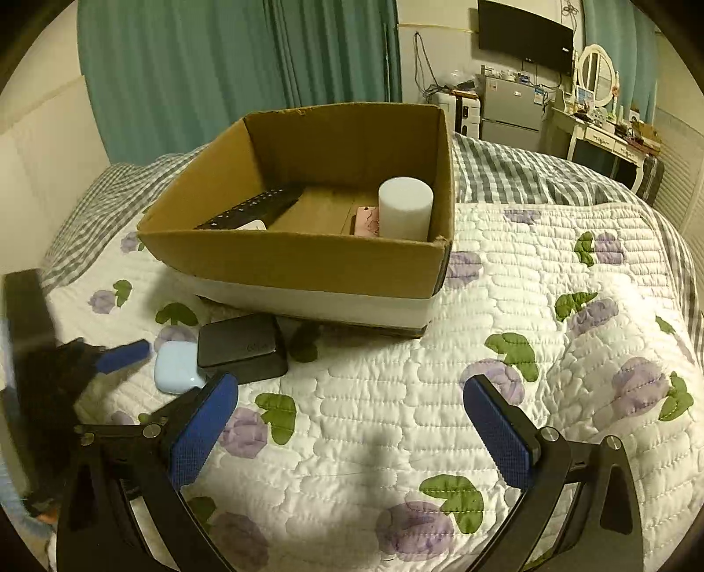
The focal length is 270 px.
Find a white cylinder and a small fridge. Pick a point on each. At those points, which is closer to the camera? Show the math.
White cylinder: at (405, 207), depth ≈ 13.9 cm
Small fridge: at (511, 110), depth ≈ 112.3 cm
Compare the depths: 13.9 < 112.3
Closer to the camera: white cylinder
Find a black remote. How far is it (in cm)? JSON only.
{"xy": [255, 209], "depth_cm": 23.9}
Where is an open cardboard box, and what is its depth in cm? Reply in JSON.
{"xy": [304, 264], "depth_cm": 13.8}
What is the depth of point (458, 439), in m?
0.142
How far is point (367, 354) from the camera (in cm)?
19.5
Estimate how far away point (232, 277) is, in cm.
16.7
